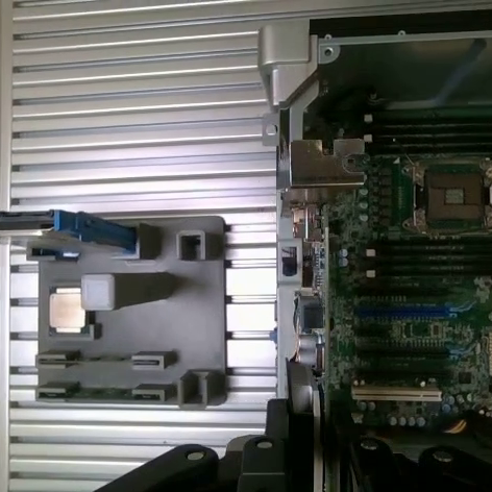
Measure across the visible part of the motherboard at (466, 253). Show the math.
True span: about 30.5 cm
Edges: (465, 109), (468, 410)
Apparent span = sqrt((468 - 465)^2 + (410 - 109)^2) = 301 px
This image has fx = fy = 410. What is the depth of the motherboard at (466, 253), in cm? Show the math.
Depth = focal length * true span / apparent span = 410 * 30.5 / 301 = 41.5 cm
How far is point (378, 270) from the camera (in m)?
0.416
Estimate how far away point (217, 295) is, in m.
0.452
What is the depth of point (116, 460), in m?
0.458
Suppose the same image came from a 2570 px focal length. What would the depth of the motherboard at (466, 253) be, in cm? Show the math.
Depth = focal length * true span / apparent span = 2570 * 30.5 / 301 = 260.4 cm
